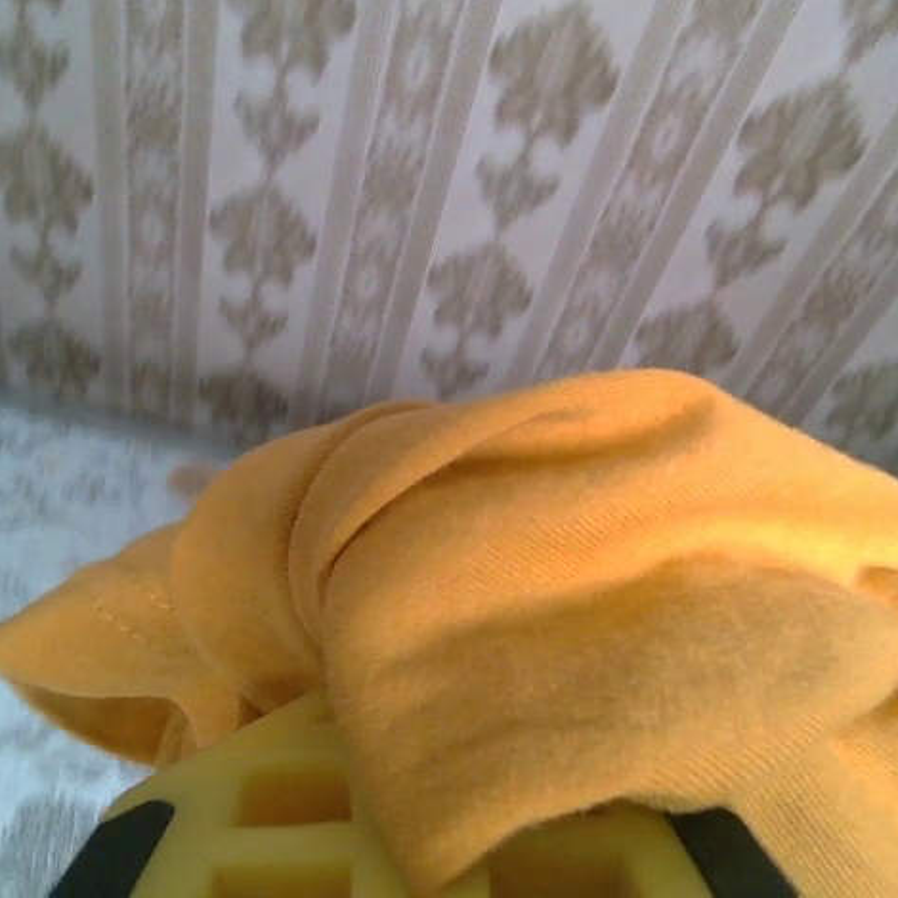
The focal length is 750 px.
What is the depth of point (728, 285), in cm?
45.8
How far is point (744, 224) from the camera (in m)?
0.432
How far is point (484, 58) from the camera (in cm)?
38.9
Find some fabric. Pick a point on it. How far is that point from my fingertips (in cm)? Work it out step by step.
Where the fingertips would meet: pixel (416, 713), depth: about 9.4 cm
Fabric: pixel (606, 574), depth: about 7.3 cm
Ahead = object depth - fingertip depth = 7.3 - 9.4 = -2.1 cm
Right of the fingertips: about 1.8 cm
Down from the fingertips: about -2.1 cm
Straight-line distance = sqrt(ahead^2 + right^2 + down^2) = sqrt((-2.1)^2 + 1.8^2 + (-2.1)^2) = 3.5 cm
